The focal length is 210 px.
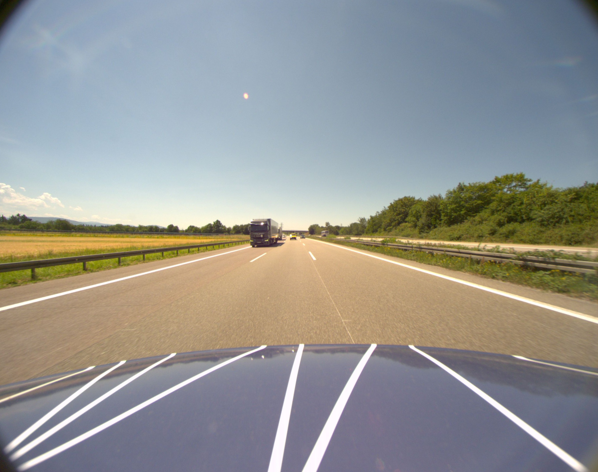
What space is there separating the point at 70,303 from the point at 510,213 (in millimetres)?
45193

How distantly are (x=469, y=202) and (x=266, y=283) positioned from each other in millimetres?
48672

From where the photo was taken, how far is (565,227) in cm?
2372

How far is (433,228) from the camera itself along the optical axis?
4711 cm

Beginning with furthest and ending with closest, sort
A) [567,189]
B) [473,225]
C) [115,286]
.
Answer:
[473,225] → [567,189] → [115,286]

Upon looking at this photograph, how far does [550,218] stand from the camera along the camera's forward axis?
83.3 feet

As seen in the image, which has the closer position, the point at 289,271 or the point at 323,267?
the point at 289,271

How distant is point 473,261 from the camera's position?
29.0ft

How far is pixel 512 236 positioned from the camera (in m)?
28.1

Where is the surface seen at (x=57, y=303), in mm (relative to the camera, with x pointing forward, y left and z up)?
(5755, 6429, -1803)

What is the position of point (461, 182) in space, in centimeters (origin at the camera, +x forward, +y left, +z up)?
(4326, -3324, 1096)

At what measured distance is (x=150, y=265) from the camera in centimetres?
1280

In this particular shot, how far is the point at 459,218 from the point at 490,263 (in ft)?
150

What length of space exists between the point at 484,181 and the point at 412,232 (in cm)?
1756

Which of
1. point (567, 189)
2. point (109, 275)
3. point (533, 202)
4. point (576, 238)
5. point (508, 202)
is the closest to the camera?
point (109, 275)

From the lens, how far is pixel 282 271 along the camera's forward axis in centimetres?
968

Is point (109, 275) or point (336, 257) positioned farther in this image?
point (336, 257)

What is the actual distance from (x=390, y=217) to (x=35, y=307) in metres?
74.7

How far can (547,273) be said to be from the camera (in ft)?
20.4

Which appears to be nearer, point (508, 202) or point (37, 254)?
point (37, 254)

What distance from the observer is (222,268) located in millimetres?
11108

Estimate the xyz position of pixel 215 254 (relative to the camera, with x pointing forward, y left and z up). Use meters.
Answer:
(19.76, 7.69, -1.71)

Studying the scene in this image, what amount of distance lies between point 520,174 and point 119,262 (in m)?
58.1
